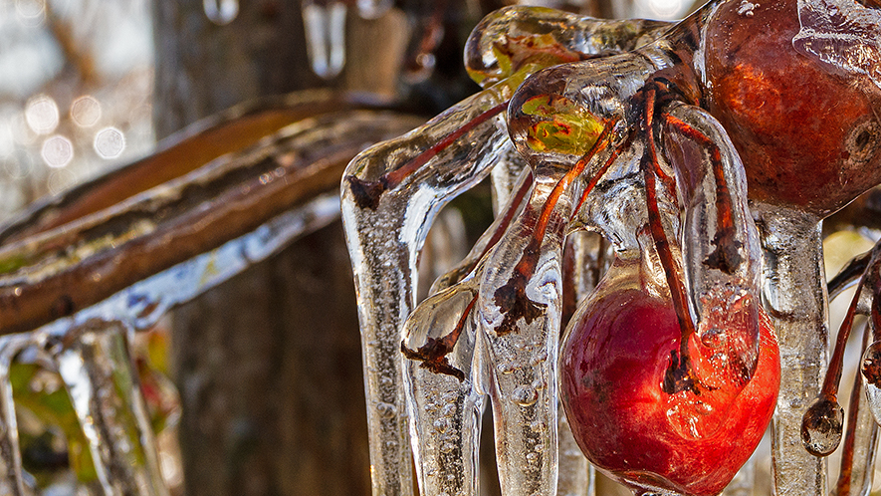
How far should the jaws open to grab the dark red apple @ (x=643, y=403)? Tell me briefly.
20 mm, roughly.

How far off is the dark red apple @ (x=643, y=403) from the ice-covered stem @ (x=531, y=358)? Tell me briefly.
Close to 11 mm.

Report the depth value at the icicle @ (x=389, y=262). Tell me briefly.
Roughly 154 mm from the viewpoint.

